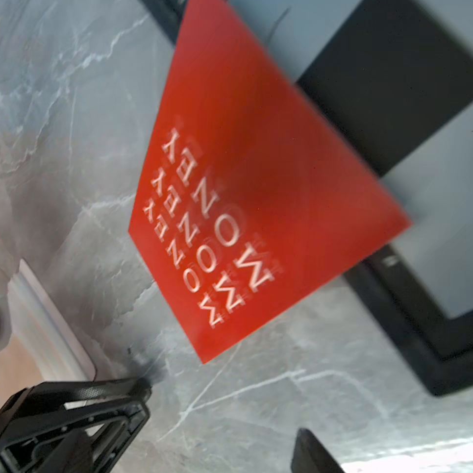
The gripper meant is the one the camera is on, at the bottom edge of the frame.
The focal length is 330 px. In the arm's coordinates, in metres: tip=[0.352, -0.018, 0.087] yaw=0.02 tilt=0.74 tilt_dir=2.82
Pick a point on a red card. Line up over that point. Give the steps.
Red card: pixel (263, 208)
Spot straight below the gripper: (303, 345)
Error right in the image ≈ -0.004 m
Error up in the image ≈ 0.061 m
Image right, in the arm's axes = (cos(yaw), sin(yaw)) = (cos(0.02), sin(0.02)) = (1.000, 0.020)
Image up, in the arm's axes = (-sin(yaw), cos(yaw)) = (-0.020, 1.000)
Move = error right · image right + error up · image up = -0.004 · (1.000, 0.020) + 0.061 · (-0.020, 1.000) = (-0.005, 0.061) m
Target = tip + move = (0.352, -0.018) + (-0.005, 0.061) = (0.347, 0.043) m
Length of the move = √((-0.005)² + 0.061²) = 0.061 m
Lined up to begin with (within 0.02 m)? 0.061 ≥ 0.02, so no
